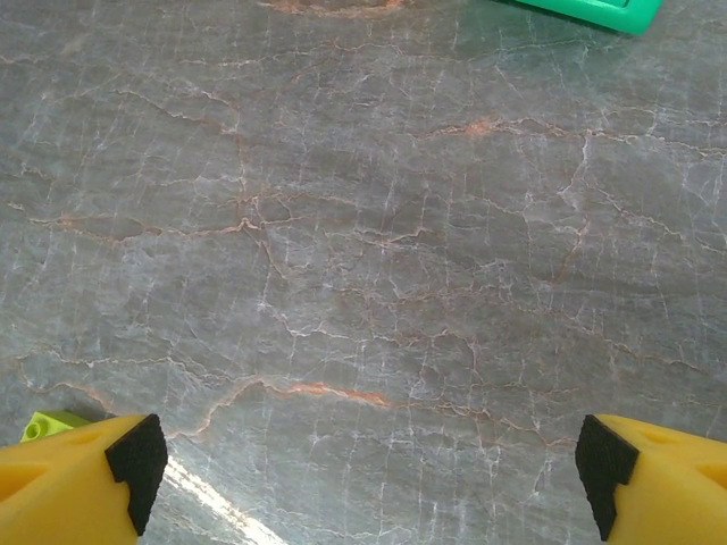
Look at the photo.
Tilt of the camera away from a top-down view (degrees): 17°
